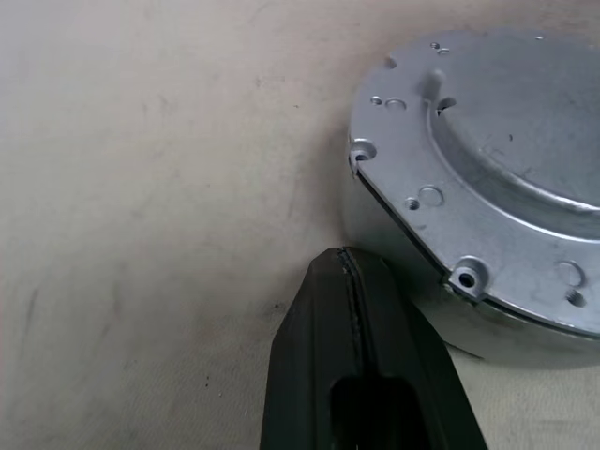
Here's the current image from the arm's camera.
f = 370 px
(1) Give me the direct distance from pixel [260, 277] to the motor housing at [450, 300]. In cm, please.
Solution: About 4.9 centimetres.
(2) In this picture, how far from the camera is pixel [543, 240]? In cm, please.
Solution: About 6.9 centimetres.
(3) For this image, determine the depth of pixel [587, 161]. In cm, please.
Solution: About 7.1 centimetres.
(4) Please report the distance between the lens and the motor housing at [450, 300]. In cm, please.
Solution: About 6.9 centimetres.
